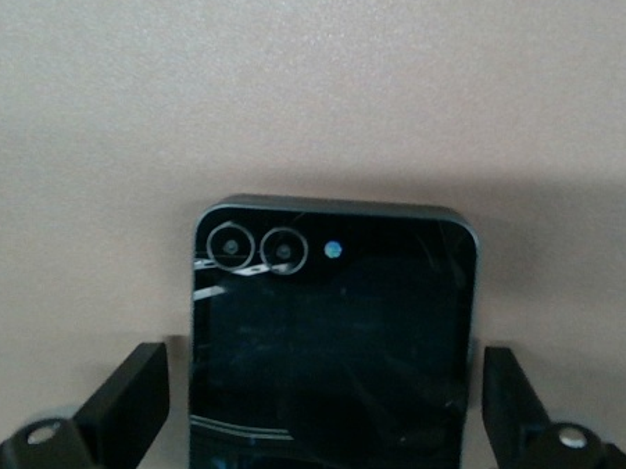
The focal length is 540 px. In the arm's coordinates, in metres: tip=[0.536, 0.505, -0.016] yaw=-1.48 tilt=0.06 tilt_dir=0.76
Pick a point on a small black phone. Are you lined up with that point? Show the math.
Small black phone: pixel (331, 342)
Going straight down, the gripper lands at: (330, 360)
Error right in the picture ≈ 0.004 m
Error up in the picture ≈ 0.017 m
Picture right, in the arm's axes = (cos(yaw), sin(yaw)) = (cos(-1.48), sin(-1.48)) = (0.091, -0.996)
Picture up, in the arm's axes = (-sin(yaw), cos(yaw)) = (0.996, 0.091)
Move = error right × picture right + error up × picture up = 0.004 × (0.091, -0.996) + 0.017 × (0.996, 0.091) = (0.017, -0.002) m
Goal = tip + move = (0.536, 0.505) + (0.017, -0.002) = (0.553, 0.503) m
Length of the move = √(0.017² + (-0.002)²) = 0.017 m
Lined up (within 0.02 m)? 0.017 < 0.02, so yes
